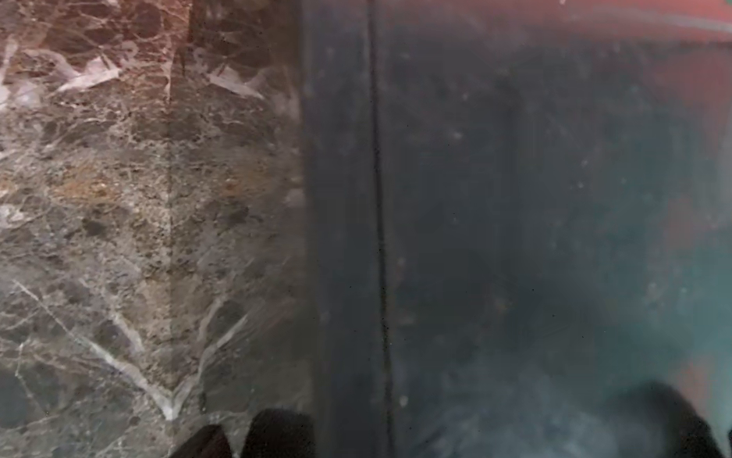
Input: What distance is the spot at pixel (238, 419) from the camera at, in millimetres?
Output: 244 millimetres
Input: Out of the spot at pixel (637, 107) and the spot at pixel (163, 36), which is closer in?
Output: the spot at pixel (637, 107)
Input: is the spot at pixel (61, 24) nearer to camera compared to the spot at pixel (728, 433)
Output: no
